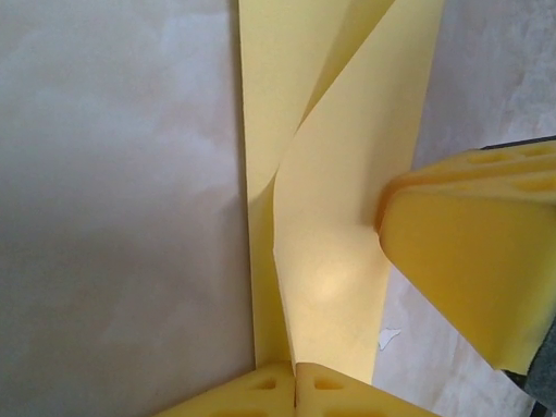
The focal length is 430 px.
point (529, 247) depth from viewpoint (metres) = 0.07
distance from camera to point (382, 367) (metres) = 0.13
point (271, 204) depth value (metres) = 0.09
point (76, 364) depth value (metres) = 0.06
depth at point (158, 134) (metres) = 0.07
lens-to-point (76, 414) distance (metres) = 0.06
